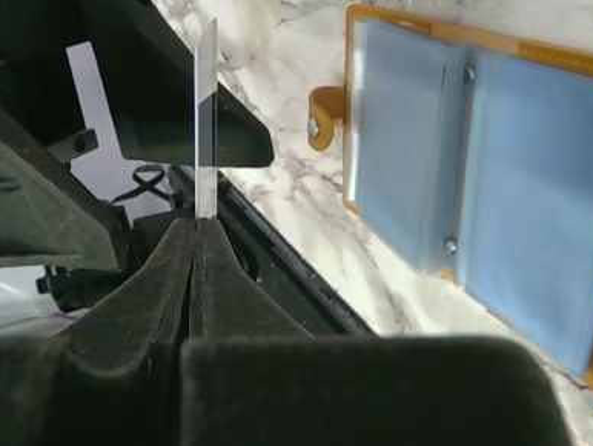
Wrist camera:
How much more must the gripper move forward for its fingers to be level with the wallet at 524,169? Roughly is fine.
approximately 4 cm

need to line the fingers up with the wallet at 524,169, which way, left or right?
right

